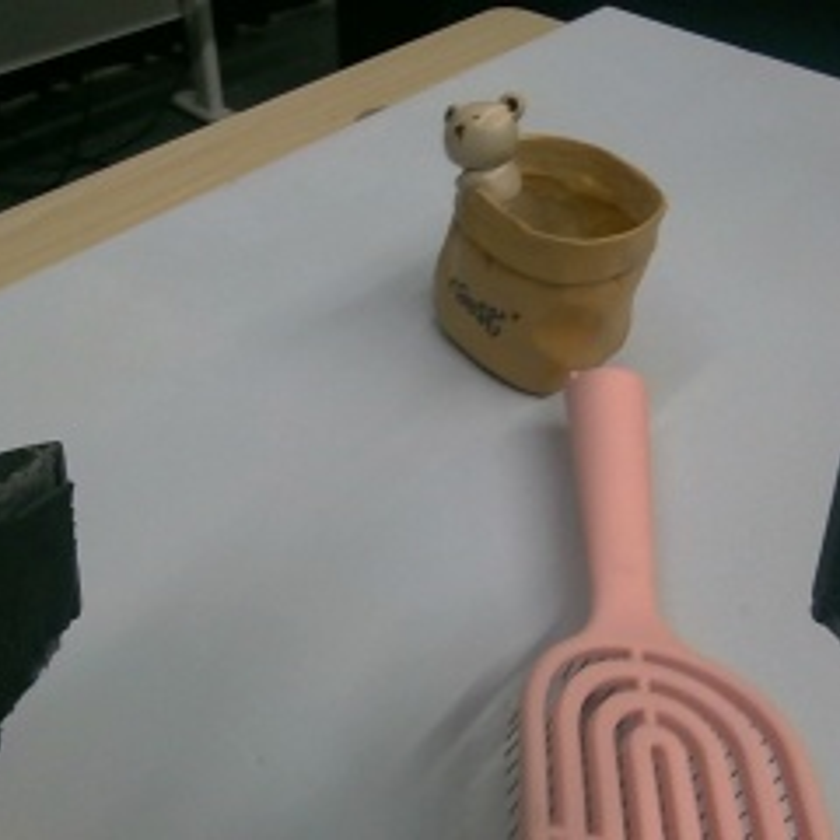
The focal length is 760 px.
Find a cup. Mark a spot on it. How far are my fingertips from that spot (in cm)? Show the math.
Where the fingertips would meet: pixel (442, 469), depth ≈ 11.4 cm
Cup: pixel (547, 267), depth ≈ 27.0 cm
Ahead = object depth - fingertip depth = 27.0 - 11.4 = 15.6 cm
Right of the fingertips ≈ 5.1 cm
Down from the fingertips ≈ -6.1 cm
Total distance = √(ahead² + right² + down²) = √(15.6² + 5.1² + (-6.1)²) = 17.5 cm
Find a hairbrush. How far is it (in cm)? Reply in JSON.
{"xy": [642, 684], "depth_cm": 20.6}
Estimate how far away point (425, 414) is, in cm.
31.0
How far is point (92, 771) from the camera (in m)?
0.215
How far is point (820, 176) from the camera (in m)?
0.445
